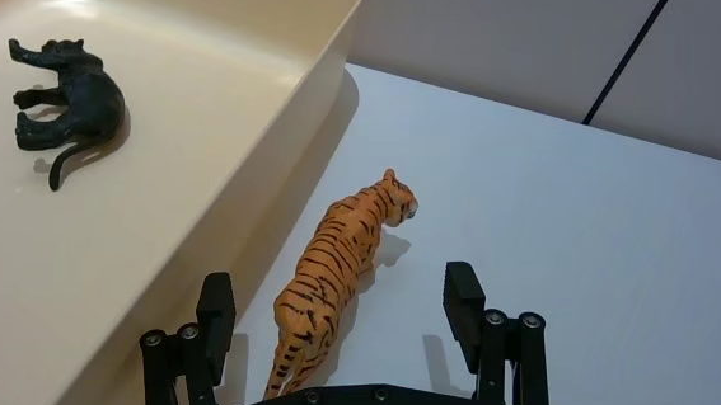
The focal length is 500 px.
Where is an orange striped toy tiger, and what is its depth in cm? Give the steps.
Location: (341, 252)
Endpoints: (269, 374), (395, 172)
Size in pixels = sqrt((395 - 269)**2 + (374 - 172)**2) = 238 px
Physical size ~ 9.3 cm
Depth = focal length * physical size / size in pixels = 500 * 9.3 / 238 = 19.5 cm
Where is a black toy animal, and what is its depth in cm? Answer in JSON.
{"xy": [92, 119], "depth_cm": 25.4}
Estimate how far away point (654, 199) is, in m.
0.301
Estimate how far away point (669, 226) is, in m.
0.289
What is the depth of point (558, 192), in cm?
29.6
